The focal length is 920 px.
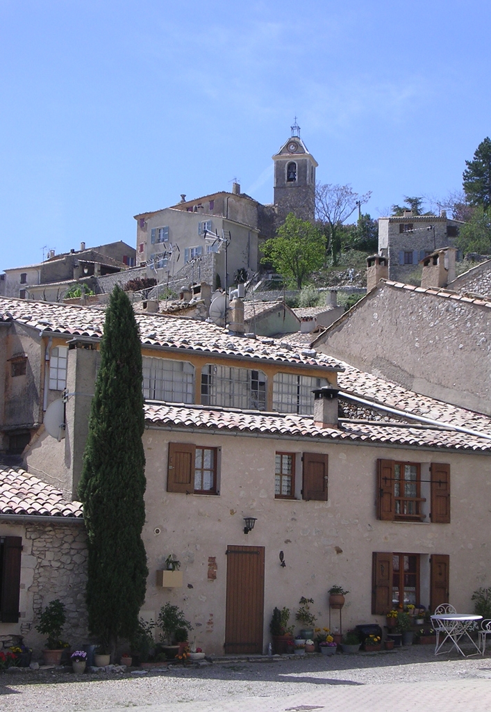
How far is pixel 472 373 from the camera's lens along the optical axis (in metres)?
26.2

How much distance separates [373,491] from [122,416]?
6604mm

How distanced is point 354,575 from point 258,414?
4.34 meters

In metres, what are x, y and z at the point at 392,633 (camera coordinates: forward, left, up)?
(20.45, -3.26, -6.15)

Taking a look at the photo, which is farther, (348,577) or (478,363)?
(478,363)

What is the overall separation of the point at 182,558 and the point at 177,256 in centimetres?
5455

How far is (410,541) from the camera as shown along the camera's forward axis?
21375 mm

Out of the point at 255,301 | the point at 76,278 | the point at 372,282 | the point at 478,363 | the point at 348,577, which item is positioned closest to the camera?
the point at 348,577

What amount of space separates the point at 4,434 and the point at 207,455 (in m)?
5.45

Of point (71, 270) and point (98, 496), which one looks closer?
point (98, 496)

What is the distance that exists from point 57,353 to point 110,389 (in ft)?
14.7

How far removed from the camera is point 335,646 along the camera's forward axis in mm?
19469

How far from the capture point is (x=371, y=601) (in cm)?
2067

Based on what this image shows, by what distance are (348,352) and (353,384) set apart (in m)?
3.45

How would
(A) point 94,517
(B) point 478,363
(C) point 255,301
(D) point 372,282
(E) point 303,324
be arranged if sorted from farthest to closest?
(C) point 255,301 → (E) point 303,324 → (D) point 372,282 → (B) point 478,363 → (A) point 94,517

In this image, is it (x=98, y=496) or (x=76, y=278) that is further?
(x=76, y=278)

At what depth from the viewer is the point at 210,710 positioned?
42.2 ft

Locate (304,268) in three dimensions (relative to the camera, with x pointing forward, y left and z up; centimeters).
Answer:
(7100, -454, 670)

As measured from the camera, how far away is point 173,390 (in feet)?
78.6

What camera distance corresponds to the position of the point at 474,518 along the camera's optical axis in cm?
2216

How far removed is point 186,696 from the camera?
1428 centimetres

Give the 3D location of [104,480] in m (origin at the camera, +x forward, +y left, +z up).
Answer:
(17.38, 2.65, -2.35)

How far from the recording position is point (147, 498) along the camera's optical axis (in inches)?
728
